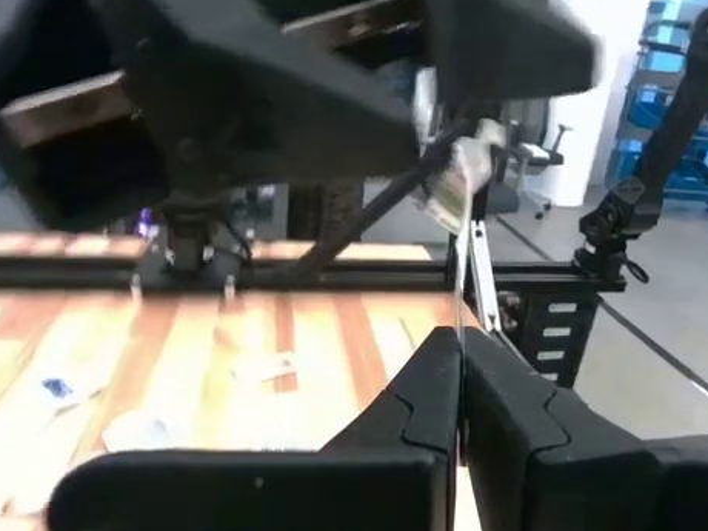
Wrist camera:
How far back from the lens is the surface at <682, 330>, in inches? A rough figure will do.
Estimated at 93 in.
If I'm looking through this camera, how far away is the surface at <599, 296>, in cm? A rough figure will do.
Looks like 72 cm.
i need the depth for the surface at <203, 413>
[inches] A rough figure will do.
About 17 in.
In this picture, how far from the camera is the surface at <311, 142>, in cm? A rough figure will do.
The surface at <311, 142> sits about 11 cm away.
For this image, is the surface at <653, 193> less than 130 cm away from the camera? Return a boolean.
True
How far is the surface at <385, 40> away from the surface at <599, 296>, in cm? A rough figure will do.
Estimated: 68 cm.
